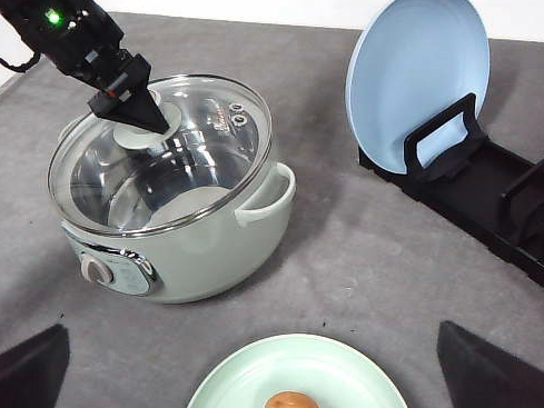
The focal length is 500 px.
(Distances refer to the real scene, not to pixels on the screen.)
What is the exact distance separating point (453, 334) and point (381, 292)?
401mm

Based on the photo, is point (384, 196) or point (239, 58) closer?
point (384, 196)

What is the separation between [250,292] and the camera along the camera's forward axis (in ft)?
1.781

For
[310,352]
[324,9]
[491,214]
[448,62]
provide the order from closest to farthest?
[310,352] → [491,214] → [448,62] → [324,9]

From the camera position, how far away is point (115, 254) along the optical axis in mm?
464

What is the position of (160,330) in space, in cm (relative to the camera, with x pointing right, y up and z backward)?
(-11.9, -13.6, -53.0)

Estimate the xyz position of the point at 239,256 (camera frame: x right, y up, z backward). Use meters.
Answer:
(-0.032, -0.052, -0.500)

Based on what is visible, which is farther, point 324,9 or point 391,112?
point 324,9

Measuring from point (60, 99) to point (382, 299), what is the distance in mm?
671

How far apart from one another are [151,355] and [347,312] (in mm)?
206

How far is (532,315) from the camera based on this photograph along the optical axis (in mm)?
476

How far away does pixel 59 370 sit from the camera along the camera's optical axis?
0.104m

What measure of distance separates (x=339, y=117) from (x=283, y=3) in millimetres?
298

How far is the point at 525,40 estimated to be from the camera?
0.752m

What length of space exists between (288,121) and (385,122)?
18.4 cm

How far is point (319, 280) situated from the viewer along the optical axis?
0.539m

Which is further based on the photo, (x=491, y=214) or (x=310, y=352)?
(x=491, y=214)

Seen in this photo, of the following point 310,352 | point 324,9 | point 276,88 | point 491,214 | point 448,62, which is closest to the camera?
point 310,352

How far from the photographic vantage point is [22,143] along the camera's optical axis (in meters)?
0.811

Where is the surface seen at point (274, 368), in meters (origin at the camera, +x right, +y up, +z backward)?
(0.002, -0.155, -0.470)

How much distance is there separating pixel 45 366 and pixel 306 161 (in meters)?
0.581

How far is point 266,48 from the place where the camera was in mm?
870

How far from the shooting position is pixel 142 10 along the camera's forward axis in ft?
3.438
